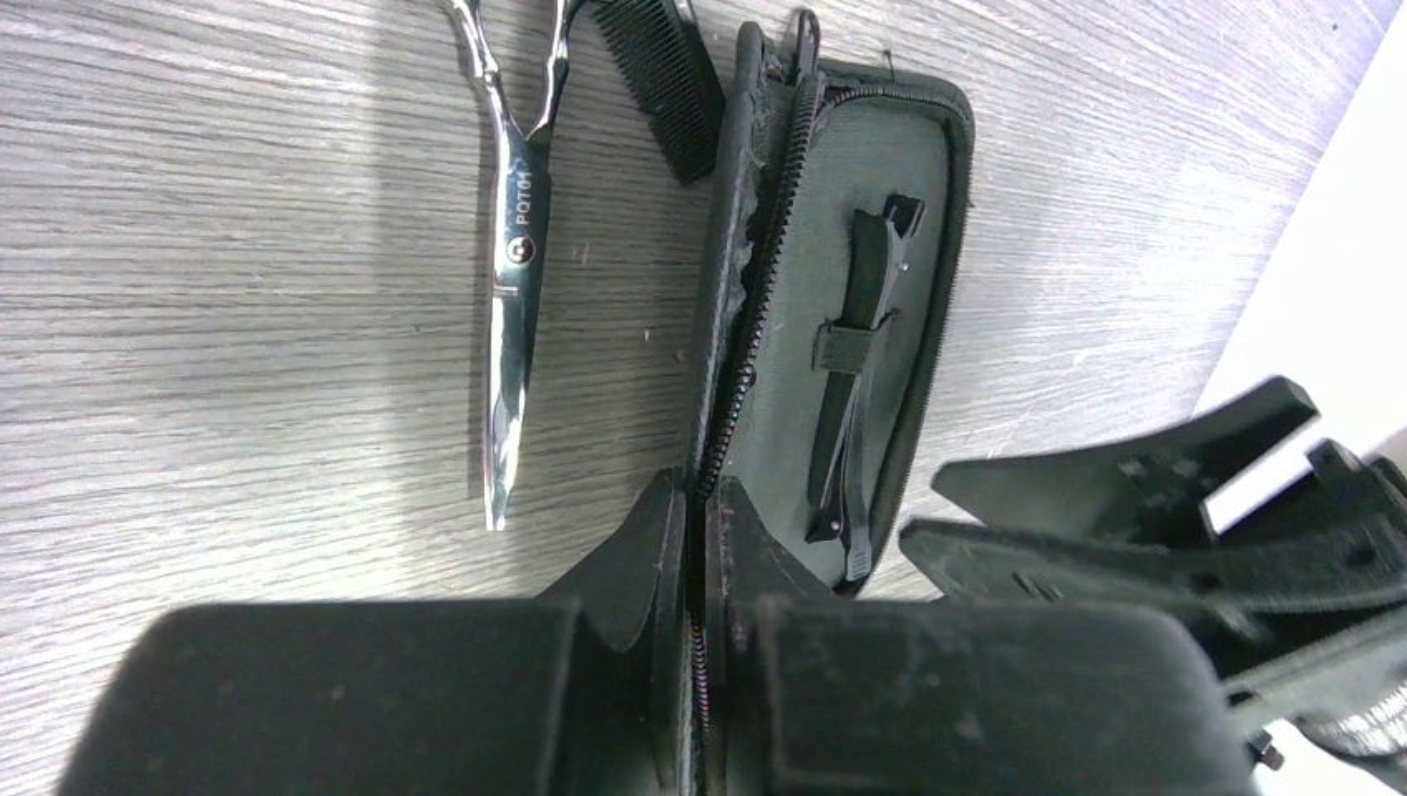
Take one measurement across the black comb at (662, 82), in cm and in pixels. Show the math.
True size: about 2.1 cm
Endpoints: (633, 97), (709, 59)
Size in pixels = sqrt((709 - 633)^2 + (97 - 59)^2) = 85 px
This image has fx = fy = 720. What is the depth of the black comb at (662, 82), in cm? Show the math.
Depth = focal length * true size / size in pixels = 720 * 2.1 / 85 = 17.8 cm
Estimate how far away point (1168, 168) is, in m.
0.37
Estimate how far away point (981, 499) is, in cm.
27.1
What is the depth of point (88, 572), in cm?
13.9
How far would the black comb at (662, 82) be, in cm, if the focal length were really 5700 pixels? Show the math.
Depth = focal length * true size / size in pixels = 5700 * 2.1 / 85 = 140.8 cm
